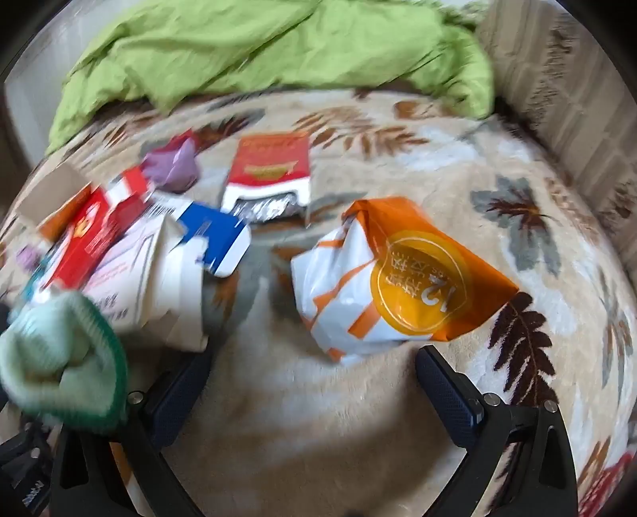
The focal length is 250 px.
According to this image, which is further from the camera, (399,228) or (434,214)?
(434,214)

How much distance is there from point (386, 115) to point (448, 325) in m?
0.303

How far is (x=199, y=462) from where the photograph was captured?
0.070 meters

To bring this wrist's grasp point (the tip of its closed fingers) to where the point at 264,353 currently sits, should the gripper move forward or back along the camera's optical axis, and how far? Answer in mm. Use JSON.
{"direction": "back", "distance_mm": 28}

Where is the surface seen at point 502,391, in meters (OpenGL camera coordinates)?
(0.096, -0.060, -0.086)

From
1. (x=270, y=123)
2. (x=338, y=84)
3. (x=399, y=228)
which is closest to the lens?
(x=399, y=228)

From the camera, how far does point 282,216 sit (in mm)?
135

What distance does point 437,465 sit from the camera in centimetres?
7.1

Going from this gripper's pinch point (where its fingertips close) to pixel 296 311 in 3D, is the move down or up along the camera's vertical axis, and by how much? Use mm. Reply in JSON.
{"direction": "up", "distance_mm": 19}

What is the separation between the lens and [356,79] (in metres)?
0.327

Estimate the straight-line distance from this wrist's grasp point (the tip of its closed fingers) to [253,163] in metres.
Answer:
0.118

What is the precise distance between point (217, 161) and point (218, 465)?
8.37 inches

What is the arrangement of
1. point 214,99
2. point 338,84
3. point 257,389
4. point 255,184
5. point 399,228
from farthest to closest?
point 338,84 > point 214,99 > point 255,184 > point 257,389 > point 399,228

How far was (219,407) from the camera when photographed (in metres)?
0.086

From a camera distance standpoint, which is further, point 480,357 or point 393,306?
point 480,357

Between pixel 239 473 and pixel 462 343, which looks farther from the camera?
pixel 462 343

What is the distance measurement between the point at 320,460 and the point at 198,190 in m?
0.183

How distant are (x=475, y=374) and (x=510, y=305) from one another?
0.056 m

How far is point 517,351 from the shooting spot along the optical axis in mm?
98

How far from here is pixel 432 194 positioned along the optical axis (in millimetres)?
168

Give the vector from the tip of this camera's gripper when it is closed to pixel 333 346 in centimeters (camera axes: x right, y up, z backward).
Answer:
(0.6, 1.2, 4.8)

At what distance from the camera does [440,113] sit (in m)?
0.306

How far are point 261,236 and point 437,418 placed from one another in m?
0.132

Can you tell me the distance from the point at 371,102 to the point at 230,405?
39.6 centimetres

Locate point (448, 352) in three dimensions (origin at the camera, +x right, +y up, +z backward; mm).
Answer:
(65, -38, -101)

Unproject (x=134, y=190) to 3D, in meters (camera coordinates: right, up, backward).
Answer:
(-0.100, 0.047, -0.103)

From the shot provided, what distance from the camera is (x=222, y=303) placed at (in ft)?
0.374
